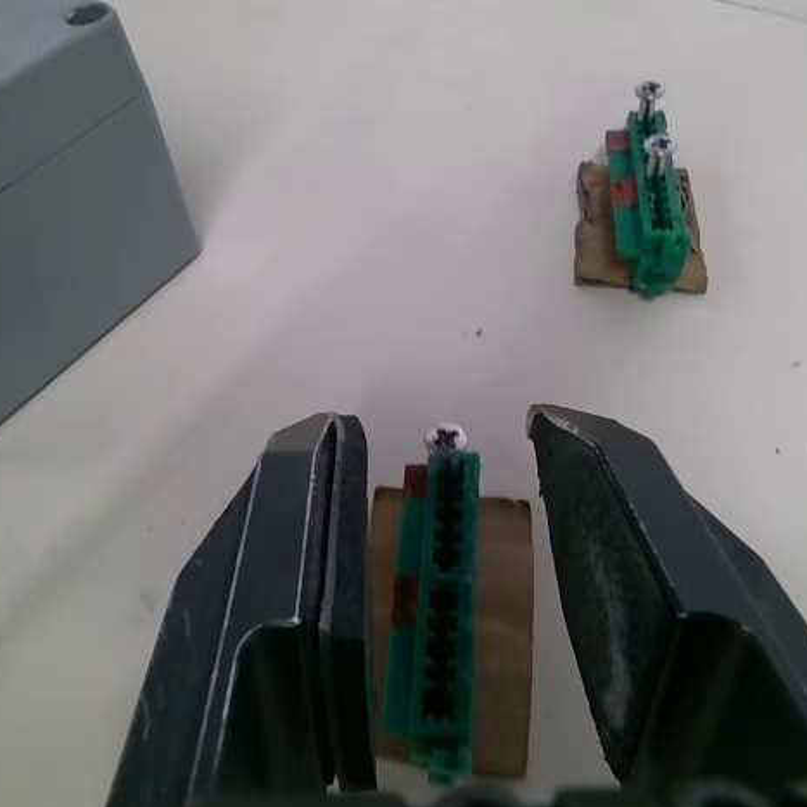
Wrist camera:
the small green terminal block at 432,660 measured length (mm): 42
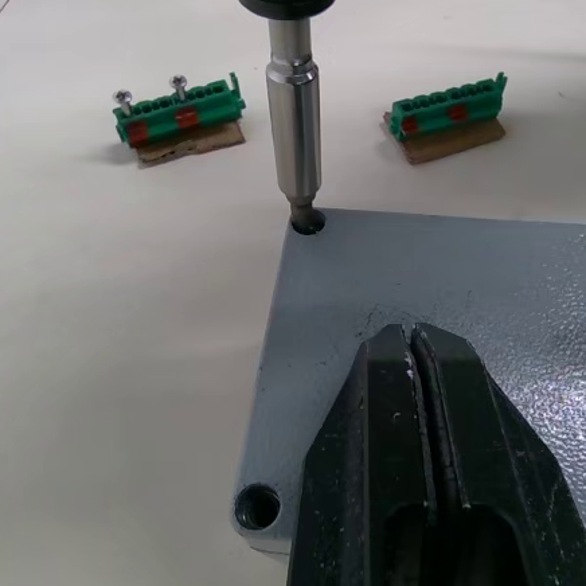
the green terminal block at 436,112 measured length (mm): 47
